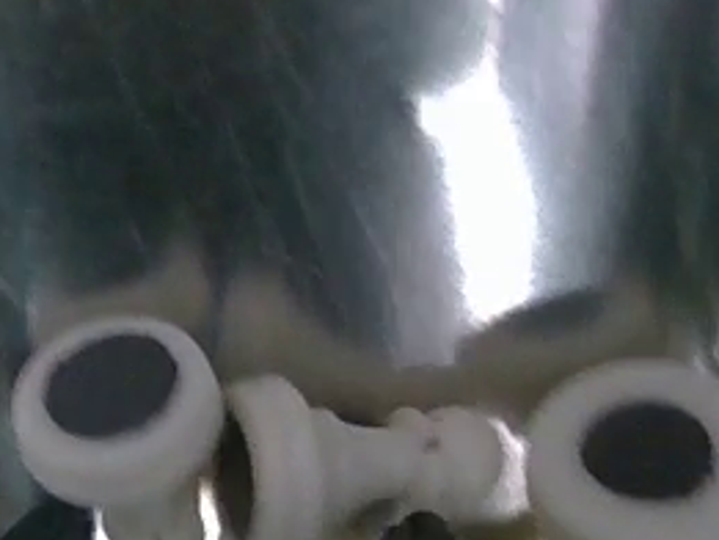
### Estimate the distance from the camera to pixel (122, 81).
0.08 m

### Depth to pixel (491, 365), please.
0.10 m

### Calculate the distance from pixel (491, 365) to pixel (17, 309).
0.04 m

### Compute the depth of pixel (494, 491) in camera coordinates.
0.10 m

### I want to know how far pixel (158, 431) is from the camera.
0.08 m

### distance from camera to pixel (17, 309)?
0.09 m

### For this image, determine the depth of pixel (285, 230).
0.09 m

